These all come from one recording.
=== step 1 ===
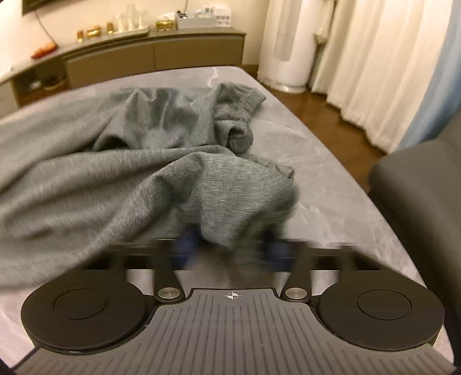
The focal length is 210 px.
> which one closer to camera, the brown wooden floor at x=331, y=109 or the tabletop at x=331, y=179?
The tabletop.
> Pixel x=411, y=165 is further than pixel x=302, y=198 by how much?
8.9 inches.
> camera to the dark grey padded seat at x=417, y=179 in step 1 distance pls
16.3 inches.
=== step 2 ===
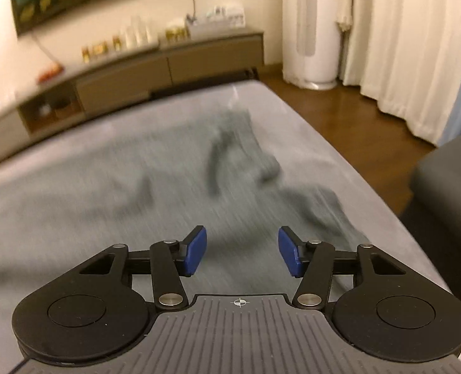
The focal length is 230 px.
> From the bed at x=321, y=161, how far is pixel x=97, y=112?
53.1 inches.
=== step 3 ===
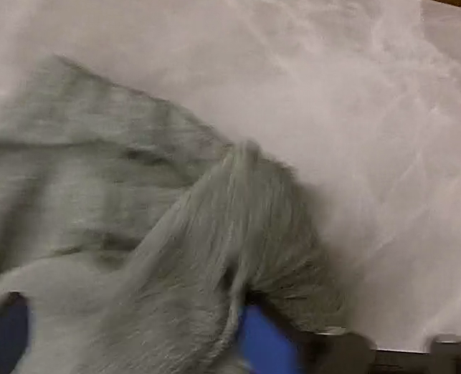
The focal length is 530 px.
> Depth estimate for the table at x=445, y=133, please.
7.4 inches.
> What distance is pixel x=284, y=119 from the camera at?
8.7 inches.
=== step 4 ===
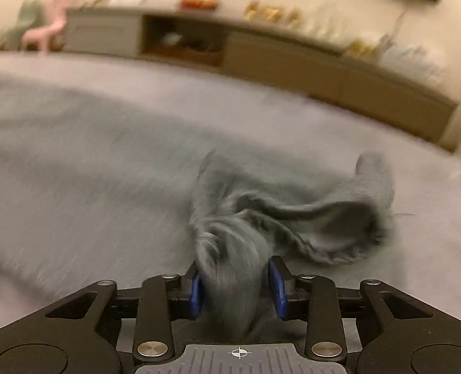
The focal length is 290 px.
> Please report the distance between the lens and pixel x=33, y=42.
60.6 inches.
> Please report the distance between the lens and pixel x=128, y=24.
53.6 inches.
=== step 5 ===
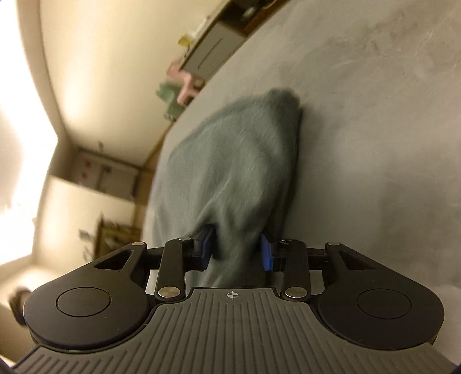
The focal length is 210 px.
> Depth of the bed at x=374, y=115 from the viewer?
4.9 inches.
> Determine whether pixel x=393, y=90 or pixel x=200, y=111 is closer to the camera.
Pixel x=393, y=90.
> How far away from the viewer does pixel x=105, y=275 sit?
2.4 inches.
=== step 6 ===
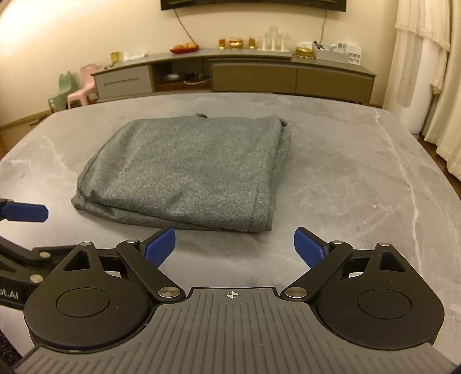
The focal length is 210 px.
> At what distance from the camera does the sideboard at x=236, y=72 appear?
51.6 inches.
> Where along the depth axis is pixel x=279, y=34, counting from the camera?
50.7 inches.
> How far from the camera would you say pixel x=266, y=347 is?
1.6 inches.
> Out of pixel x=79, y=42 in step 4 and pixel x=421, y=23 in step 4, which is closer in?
Pixel x=421, y=23 in step 4.
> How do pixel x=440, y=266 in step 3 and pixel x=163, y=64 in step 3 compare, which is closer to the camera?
Pixel x=440, y=266 in step 3.
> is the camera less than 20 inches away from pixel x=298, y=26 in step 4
No.
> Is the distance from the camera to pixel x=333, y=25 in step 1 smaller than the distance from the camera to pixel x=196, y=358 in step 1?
No.
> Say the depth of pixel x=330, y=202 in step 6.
11.2 inches.
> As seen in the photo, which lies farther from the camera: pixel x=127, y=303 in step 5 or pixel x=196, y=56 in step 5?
Pixel x=196, y=56 in step 5.
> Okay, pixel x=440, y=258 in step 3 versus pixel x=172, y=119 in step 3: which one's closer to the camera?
Pixel x=440, y=258 in step 3.
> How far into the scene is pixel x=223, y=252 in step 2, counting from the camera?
8.9 inches.
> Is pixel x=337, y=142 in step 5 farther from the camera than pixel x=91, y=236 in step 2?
No.
